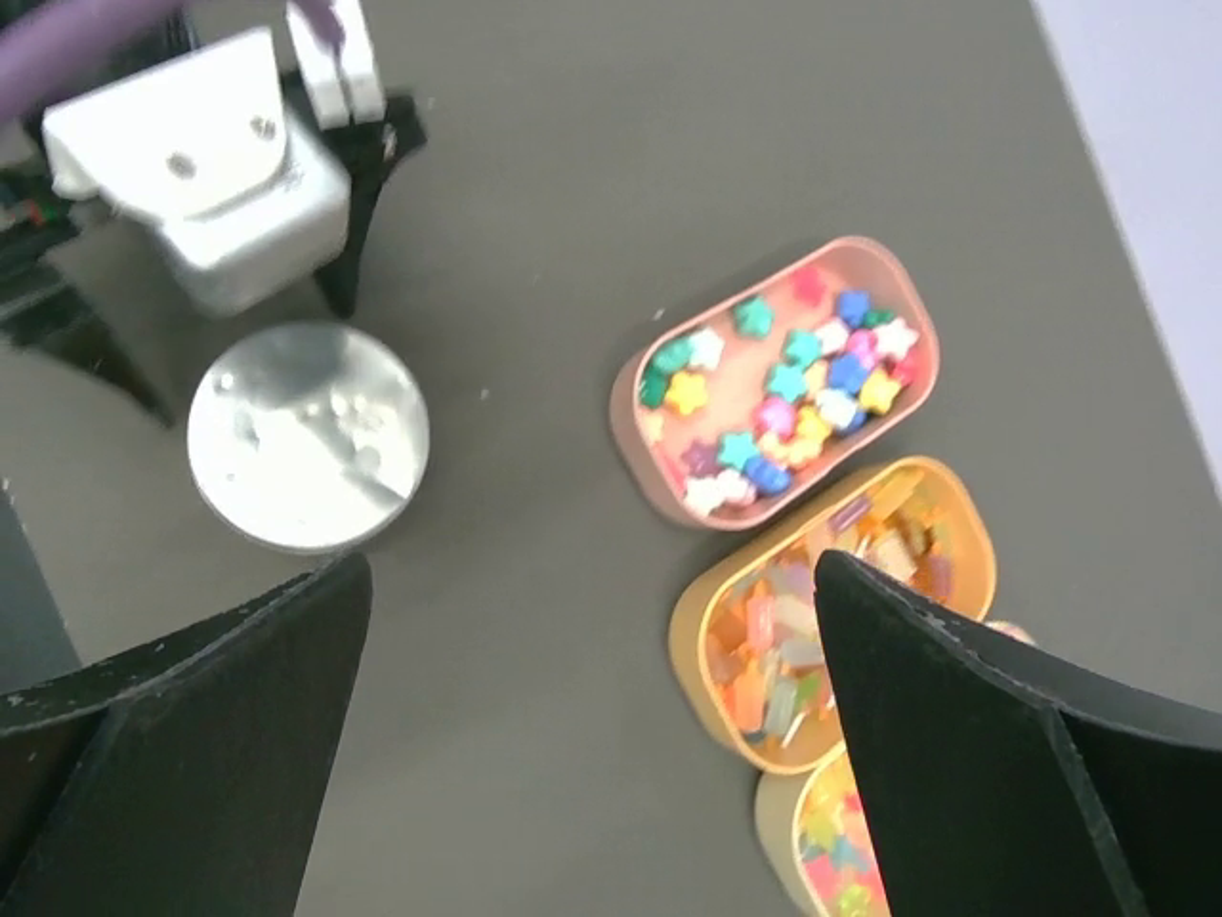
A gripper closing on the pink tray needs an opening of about 11cm.
